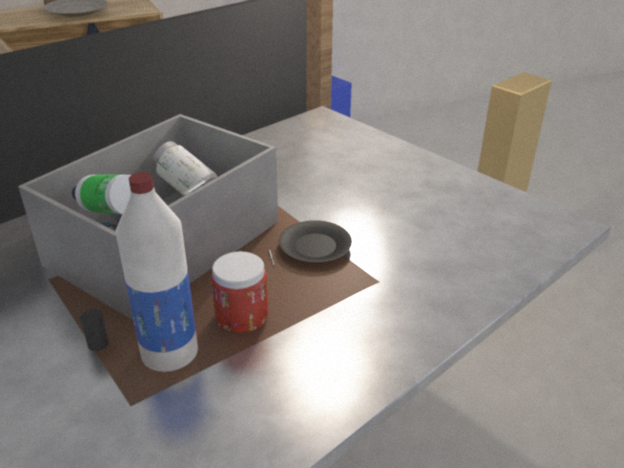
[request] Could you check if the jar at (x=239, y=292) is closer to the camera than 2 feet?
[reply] No.
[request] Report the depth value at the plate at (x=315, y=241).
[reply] 4.1 feet.
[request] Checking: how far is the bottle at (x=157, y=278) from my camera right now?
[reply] 2.8 feet.
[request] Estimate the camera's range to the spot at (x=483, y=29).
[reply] 13.0 feet.
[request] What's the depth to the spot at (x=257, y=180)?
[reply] 3.9 feet.
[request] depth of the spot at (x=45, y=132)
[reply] 4.5 feet.
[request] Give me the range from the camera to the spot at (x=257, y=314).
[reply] 3.3 feet.
